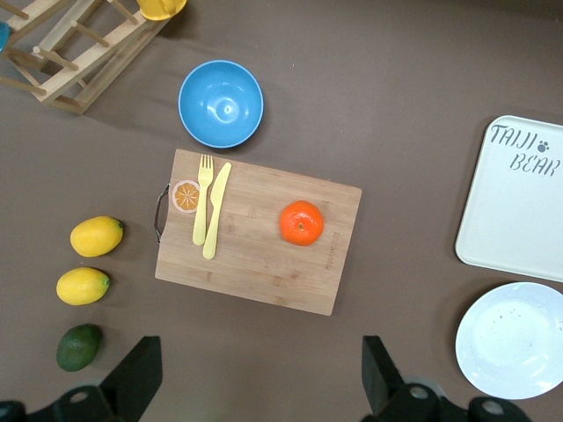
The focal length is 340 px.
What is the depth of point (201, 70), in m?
0.536
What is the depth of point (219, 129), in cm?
57.5
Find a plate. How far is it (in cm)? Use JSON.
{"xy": [508, 342], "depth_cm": 63.0}
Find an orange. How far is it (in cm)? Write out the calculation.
Position in the image: (302, 220)
Edge pixels: (301, 200), (301, 244)
Span in pixels = 244 − 200 = 44 px
Physical span ≈ 7.2 cm
Distance = focal length × physical span ÷ span in pixels = 340 × 7.2 ÷ 44 = 55.6 cm
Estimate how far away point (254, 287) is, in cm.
61.6
